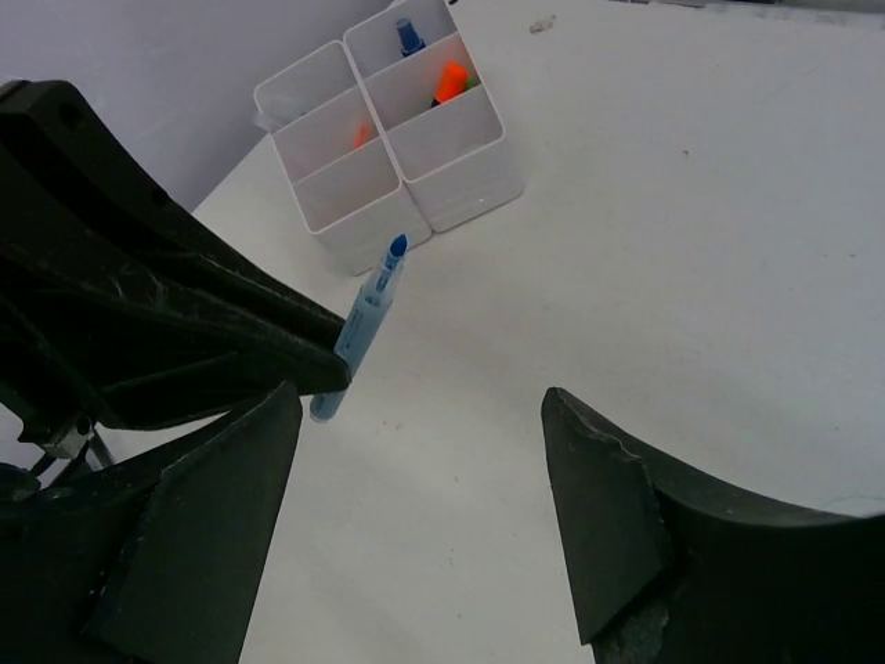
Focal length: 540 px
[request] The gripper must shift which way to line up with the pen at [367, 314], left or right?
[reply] Left
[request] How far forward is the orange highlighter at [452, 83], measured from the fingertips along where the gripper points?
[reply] 38.3 cm
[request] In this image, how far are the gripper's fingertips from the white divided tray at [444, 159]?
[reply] 38.9 cm
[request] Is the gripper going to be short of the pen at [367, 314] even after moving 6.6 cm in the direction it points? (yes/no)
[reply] No
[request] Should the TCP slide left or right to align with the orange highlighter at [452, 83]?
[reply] Right
